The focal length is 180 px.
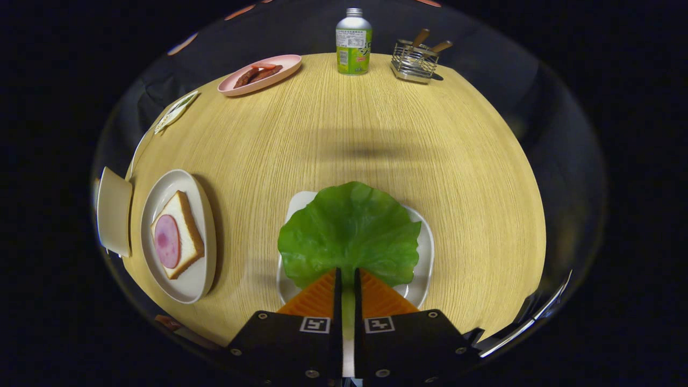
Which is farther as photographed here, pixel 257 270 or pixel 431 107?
pixel 431 107

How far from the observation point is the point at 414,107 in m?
0.219

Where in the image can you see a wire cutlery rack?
[414, 62]

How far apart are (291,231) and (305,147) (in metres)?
0.118

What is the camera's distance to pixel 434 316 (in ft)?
0.203

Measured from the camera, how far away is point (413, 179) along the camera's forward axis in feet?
0.585

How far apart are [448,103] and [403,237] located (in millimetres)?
276

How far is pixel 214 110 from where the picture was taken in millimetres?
234

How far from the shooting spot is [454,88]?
247 millimetres

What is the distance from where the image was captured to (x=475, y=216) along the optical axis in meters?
0.159

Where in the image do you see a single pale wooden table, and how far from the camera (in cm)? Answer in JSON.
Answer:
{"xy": [333, 140], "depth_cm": 19.9}

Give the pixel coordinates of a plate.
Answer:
(199, 279)

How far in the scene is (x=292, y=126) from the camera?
208mm

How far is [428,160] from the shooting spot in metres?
0.185

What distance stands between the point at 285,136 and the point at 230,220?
0.443 ft

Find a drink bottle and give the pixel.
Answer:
(353, 43)

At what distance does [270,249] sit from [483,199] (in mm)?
244

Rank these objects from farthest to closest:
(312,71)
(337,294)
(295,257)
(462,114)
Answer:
1. (312,71)
2. (462,114)
3. (295,257)
4. (337,294)

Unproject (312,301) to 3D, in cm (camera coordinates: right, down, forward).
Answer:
(-2.2, 7.1, 9.0)

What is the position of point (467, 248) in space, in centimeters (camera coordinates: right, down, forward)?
(12.5, 5.8, 14.8)
